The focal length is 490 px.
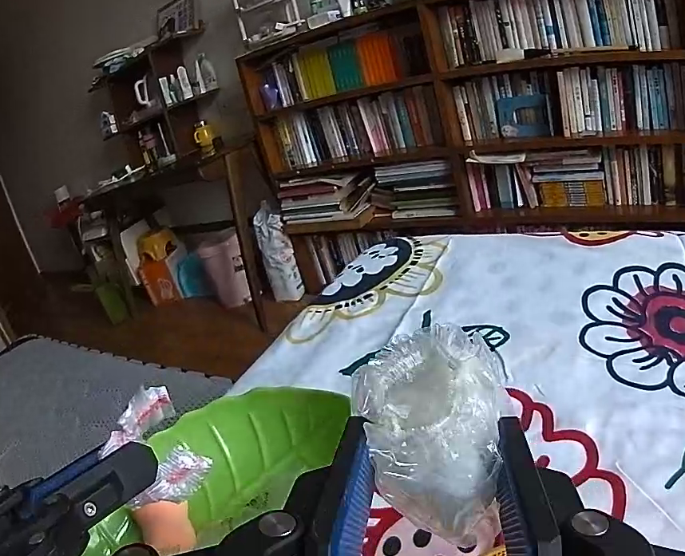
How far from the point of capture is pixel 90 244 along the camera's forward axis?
2861 mm

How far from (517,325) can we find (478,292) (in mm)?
67

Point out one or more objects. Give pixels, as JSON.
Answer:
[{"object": "clear crinkled bag", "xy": [434, 435]}]

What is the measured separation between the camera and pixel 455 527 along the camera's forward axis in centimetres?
10.4

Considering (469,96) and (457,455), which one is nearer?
(457,455)

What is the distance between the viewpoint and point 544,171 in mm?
1437

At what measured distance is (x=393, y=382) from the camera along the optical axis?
4.59 inches

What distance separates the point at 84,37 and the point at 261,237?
6.344 feet

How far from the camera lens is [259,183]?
2042mm

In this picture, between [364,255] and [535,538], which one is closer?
[535,538]

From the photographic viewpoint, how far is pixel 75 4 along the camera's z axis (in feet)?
8.051

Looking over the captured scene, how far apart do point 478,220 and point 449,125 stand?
33.9 cm

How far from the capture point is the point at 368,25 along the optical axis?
5.048 ft

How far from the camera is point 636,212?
1.310 meters

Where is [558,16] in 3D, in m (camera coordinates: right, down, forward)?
(0.595, -0.788, 1.200)

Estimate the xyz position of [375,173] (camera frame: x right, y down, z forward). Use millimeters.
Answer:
(112, -375, 1742)

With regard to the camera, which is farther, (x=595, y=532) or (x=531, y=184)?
(x=531, y=184)

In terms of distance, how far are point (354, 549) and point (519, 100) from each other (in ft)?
5.033
